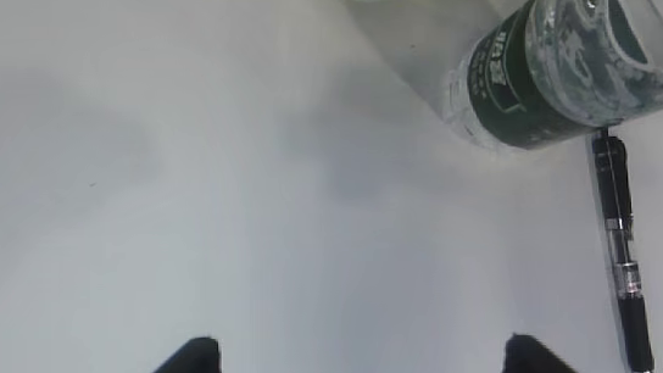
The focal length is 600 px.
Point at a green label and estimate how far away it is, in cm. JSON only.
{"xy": [510, 104], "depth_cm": 23.3}
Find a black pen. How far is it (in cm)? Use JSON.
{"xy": [609, 150], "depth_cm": 31.0}
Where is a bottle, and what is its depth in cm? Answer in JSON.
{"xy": [631, 31], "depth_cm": 17.0}
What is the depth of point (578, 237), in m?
0.314
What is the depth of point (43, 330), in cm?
25.8
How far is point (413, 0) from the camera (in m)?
0.301
